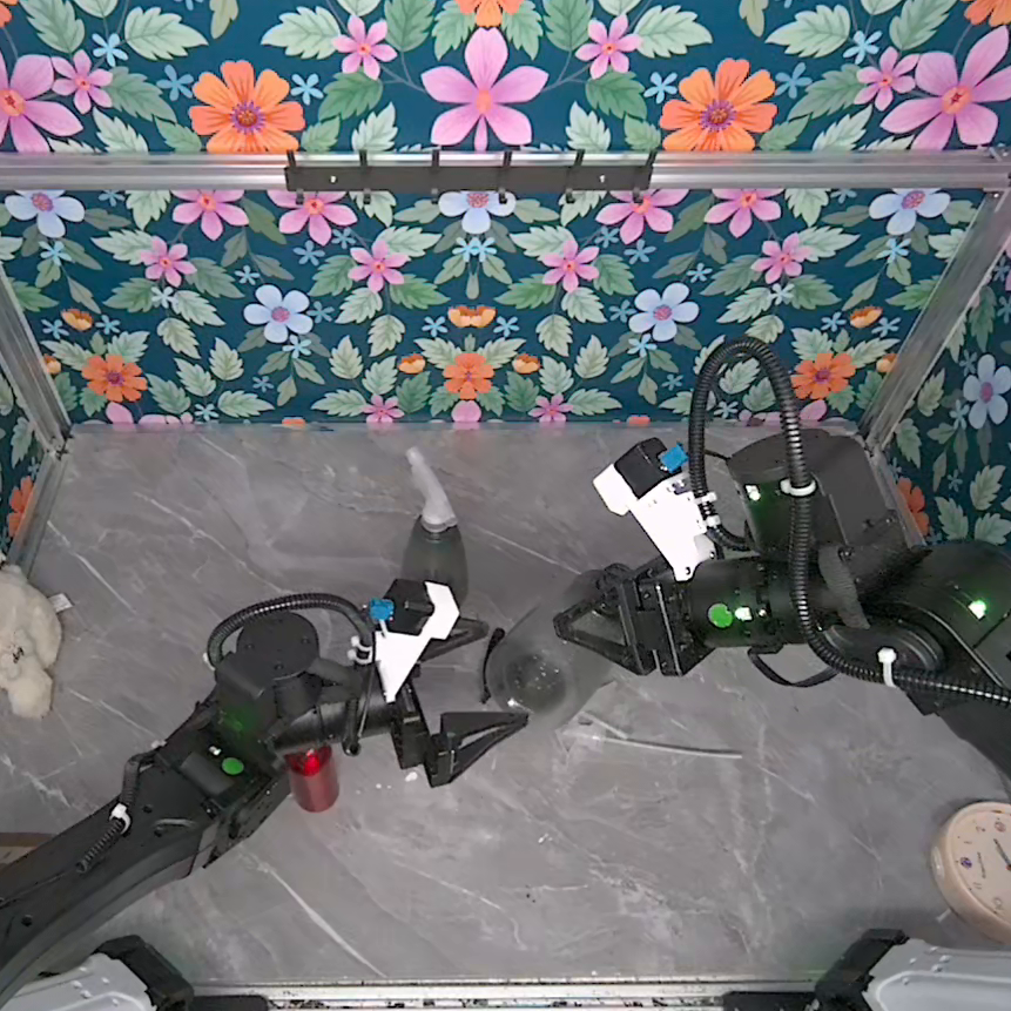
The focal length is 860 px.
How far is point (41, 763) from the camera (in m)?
0.93
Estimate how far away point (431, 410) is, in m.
1.25
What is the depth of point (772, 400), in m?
1.23
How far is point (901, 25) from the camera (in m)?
0.85
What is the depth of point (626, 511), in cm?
57.8
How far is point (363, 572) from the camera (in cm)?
108.5
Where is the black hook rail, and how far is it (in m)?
(365, 179), 0.938 m
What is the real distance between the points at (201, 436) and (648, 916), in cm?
84.0
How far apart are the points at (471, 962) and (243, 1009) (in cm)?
20.9
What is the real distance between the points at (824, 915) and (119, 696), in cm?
76.5
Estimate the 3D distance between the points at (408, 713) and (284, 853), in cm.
33.1
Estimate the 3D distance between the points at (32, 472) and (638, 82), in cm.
93.7
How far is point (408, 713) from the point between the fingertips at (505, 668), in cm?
10.8
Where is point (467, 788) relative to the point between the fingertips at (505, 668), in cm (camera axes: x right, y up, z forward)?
-2.0, -16.5, 20.6
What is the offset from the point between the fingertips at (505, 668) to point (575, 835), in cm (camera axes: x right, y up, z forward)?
8.8, -20.1, 17.0
